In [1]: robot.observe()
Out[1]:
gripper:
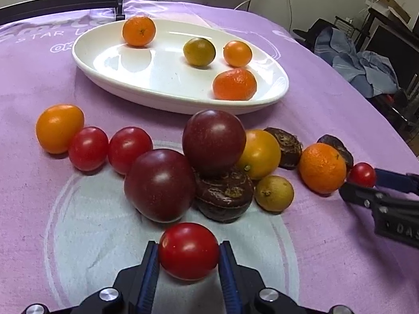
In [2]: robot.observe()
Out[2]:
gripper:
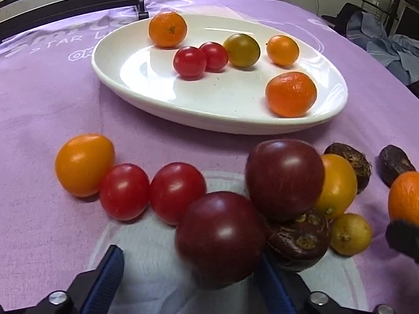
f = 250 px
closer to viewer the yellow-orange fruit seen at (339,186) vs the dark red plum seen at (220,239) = the dark red plum
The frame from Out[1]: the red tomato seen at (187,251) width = 28 millimeters
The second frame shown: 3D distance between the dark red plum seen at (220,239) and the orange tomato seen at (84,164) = 84 millimeters
